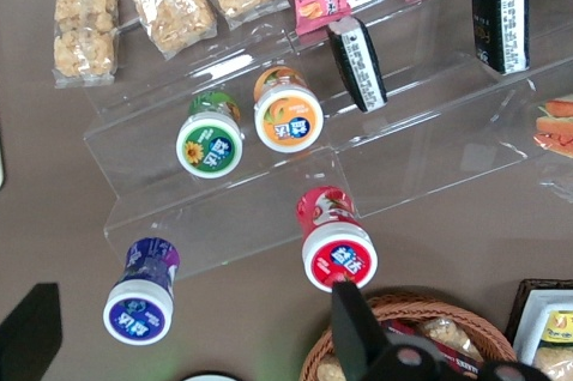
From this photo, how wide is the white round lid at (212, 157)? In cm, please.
about 5.4 centimeters
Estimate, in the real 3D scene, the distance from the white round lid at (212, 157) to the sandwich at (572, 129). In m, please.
about 0.285 meters
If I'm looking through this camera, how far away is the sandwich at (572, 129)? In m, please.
about 0.359 meters
